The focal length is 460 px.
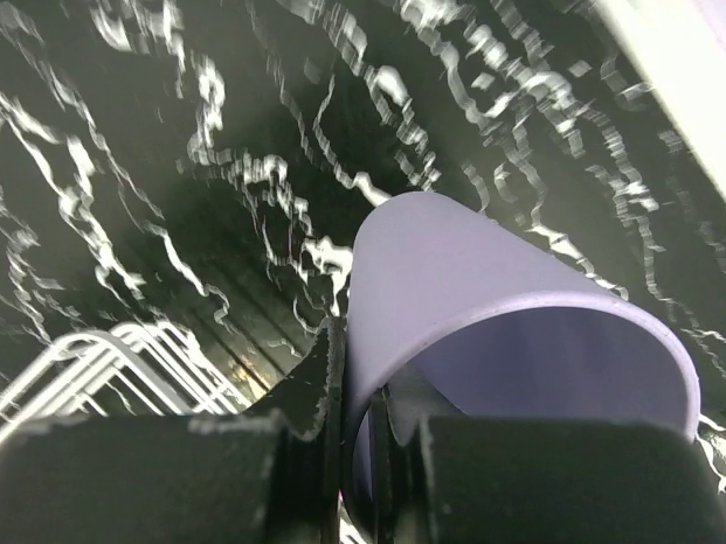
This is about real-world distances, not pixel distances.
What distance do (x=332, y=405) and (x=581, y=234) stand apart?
0.305 meters

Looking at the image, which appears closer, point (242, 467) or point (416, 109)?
point (242, 467)

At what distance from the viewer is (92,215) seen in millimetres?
329

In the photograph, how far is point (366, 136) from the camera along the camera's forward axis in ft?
1.070

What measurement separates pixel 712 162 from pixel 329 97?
11.23 inches

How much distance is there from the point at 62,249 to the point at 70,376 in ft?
0.318

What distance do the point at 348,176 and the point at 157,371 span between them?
205 mm

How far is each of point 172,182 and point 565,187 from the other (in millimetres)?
285

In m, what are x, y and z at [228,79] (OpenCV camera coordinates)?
(-0.094, -0.134, 0.319)

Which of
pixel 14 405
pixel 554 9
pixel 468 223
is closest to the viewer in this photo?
pixel 468 223

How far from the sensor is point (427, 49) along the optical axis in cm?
31.9

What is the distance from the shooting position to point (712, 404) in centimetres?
35.9

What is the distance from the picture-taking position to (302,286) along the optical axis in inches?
13.35

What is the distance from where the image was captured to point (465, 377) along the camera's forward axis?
0.166 meters

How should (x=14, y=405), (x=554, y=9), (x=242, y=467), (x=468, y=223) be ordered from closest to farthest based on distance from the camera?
1. (x=242, y=467)
2. (x=468, y=223)
3. (x=554, y=9)
4. (x=14, y=405)

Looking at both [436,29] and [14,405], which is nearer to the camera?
[436,29]

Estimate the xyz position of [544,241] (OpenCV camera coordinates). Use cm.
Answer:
(13.4, -2.3, 33.9)

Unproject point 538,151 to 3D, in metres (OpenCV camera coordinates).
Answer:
(0.127, -0.087, 0.330)

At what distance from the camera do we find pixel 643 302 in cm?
34.7

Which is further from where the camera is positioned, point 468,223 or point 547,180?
point 547,180

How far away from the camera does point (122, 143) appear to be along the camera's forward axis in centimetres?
32.3

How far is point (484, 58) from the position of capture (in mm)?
321

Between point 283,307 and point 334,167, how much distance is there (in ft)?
0.359
